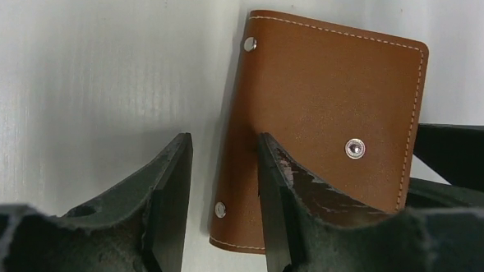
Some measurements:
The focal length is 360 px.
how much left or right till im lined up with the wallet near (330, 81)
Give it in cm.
right 4.8
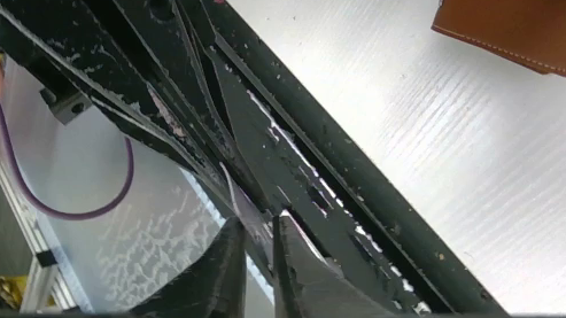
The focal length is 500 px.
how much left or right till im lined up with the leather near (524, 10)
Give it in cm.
right 13.1
